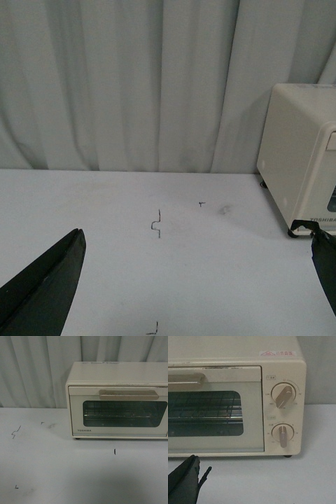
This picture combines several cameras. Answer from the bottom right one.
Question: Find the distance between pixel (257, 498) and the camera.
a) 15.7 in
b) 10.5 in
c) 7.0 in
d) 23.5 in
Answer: a

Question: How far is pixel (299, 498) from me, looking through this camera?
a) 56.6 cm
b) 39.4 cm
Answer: b

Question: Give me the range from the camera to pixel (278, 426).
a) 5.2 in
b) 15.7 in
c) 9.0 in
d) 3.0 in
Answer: b

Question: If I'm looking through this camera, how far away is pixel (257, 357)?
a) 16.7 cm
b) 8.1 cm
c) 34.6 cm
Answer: c

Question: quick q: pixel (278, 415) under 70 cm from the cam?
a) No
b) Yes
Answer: b

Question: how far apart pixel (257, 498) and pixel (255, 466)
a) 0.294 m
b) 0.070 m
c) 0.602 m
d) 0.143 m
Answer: b

